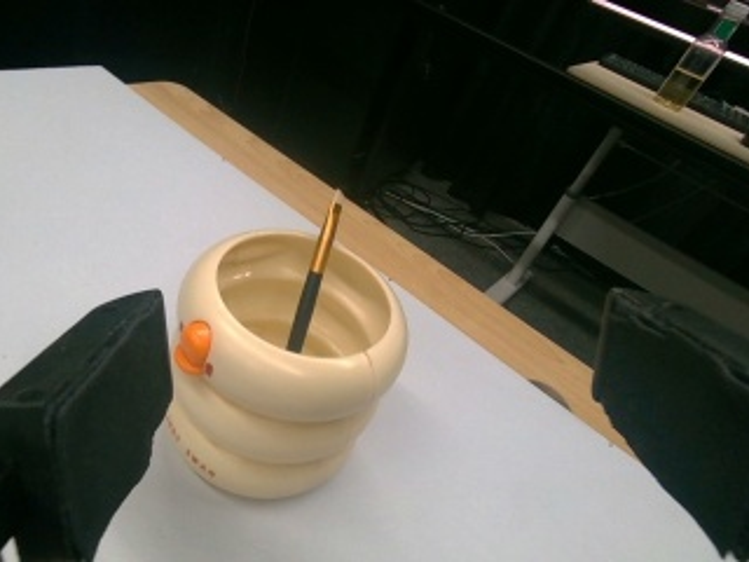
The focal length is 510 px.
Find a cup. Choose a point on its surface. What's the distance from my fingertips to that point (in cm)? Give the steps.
Where the fingertips would meet: pixel (376, 310), depth ≈ 11.2 cm
Cup: pixel (286, 387), depth ≈ 19.0 cm
Forward = object depth − fingertip depth = 19.0 − 11.2 = 7.8 cm
Right of the fingertips ≈ -2.7 cm
Down from the fingertips ≈ 3.3 cm
Total distance = √(forward² + right² + down²) = √(7.8² + (-2.7)² + 3.3²) = 8.9 cm
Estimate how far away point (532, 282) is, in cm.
192.4
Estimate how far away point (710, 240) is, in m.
1.47
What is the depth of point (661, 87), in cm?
121.1
